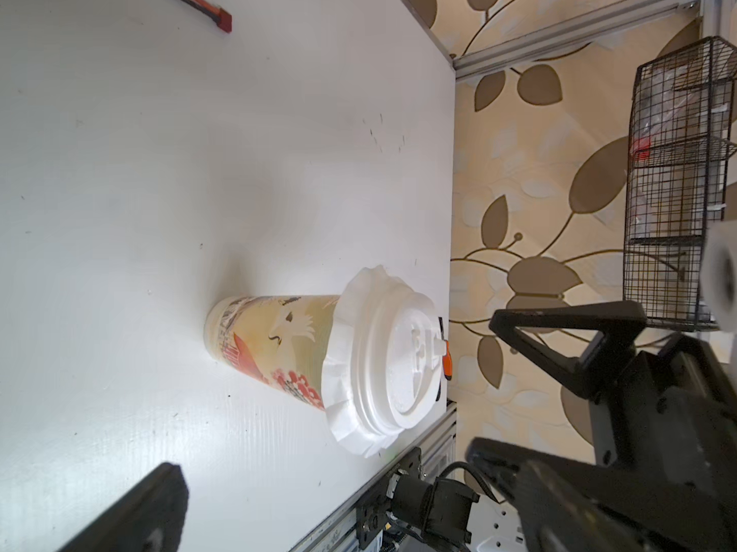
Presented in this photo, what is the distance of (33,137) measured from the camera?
0.637 feet

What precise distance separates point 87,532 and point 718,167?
781 millimetres

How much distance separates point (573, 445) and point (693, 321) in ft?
1.015

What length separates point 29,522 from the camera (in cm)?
19.4

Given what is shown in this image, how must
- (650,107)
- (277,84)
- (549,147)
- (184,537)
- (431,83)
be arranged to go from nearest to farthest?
(184,537) → (277,84) → (650,107) → (431,83) → (549,147)

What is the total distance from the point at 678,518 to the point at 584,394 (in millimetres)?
119

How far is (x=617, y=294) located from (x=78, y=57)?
0.801 meters

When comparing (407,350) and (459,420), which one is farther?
(459,420)

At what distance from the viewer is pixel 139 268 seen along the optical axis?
9.55 inches

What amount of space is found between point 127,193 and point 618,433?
34.7 cm

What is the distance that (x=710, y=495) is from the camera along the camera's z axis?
126mm

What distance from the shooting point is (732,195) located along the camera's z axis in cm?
55.8

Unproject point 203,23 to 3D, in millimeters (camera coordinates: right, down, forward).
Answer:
(-136, -194, 279)

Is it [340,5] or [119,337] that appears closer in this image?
[119,337]

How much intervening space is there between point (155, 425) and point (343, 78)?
1.331 feet

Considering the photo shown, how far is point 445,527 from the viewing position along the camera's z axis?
0.465 metres

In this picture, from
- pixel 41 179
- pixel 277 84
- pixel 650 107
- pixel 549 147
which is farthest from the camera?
pixel 549 147

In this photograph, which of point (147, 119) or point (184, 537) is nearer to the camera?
point (147, 119)

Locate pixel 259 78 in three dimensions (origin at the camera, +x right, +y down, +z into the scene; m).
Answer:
(-0.105, -0.177, 0.327)

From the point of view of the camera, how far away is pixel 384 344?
0.638 ft

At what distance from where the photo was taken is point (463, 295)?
32.00 inches

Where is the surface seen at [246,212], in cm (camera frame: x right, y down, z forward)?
(-11.6, -5.6, 31.9)

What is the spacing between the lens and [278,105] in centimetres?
34.7
